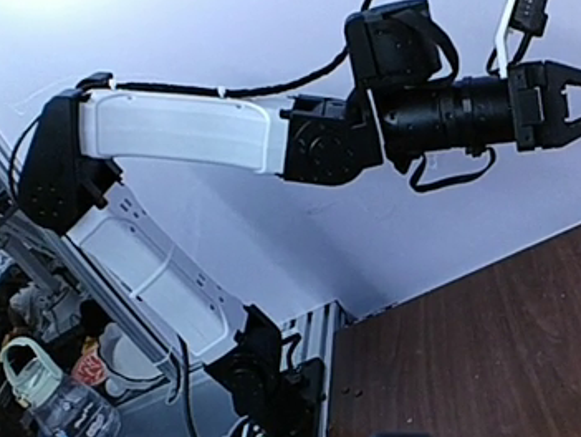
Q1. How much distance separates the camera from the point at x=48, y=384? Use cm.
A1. 80.7

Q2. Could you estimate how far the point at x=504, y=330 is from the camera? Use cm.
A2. 56.0

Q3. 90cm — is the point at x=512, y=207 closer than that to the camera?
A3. Yes.

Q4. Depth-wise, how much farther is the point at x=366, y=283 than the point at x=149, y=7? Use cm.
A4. 15.1

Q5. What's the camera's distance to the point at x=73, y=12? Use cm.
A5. 64.8

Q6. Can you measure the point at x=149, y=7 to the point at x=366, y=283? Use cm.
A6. 47.0

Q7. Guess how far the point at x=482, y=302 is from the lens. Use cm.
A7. 62.1

